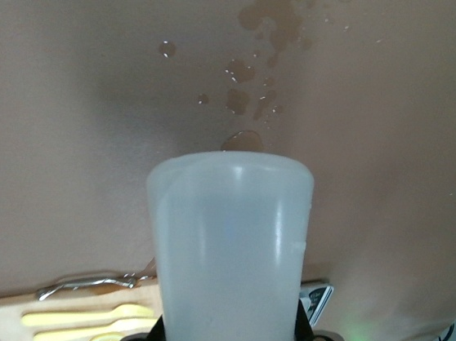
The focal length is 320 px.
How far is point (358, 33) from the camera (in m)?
0.303
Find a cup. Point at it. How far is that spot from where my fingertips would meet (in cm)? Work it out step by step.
Where the fingertips would meet: at (236, 312), depth ≈ 16.4 cm
Cup: at (230, 211), depth ≈ 10.4 cm
Forward = object depth - fingertip depth = 10.4 - 16.4 = -6.0 cm
Right of the fingertips ≈ 0.2 cm
Down from the fingertips ≈ -5.5 cm
Straight-line distance = sqrt(forward^2 + right^2 + down^2) = sqrt((-6.0)^2 + 0.2^2 + (-5.5)^2) = 8.1 cm
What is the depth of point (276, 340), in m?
0.109
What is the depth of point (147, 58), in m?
0.267
